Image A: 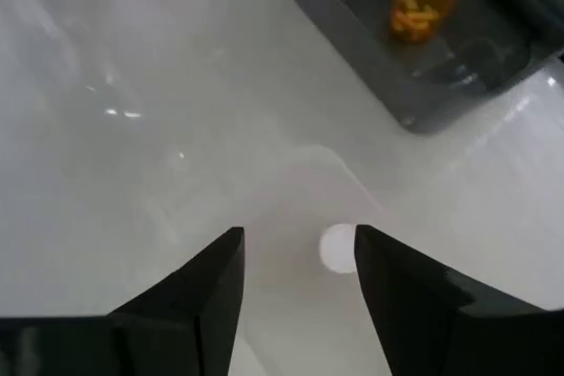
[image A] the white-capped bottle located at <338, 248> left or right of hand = right
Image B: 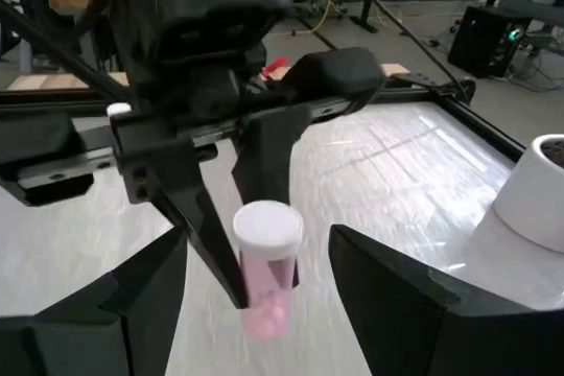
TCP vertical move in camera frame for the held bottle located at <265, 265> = down
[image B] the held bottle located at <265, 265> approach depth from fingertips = 1 centimetre
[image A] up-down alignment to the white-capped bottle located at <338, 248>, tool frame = down by 4 centimetres
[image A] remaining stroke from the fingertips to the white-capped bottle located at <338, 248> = 6 centimetres
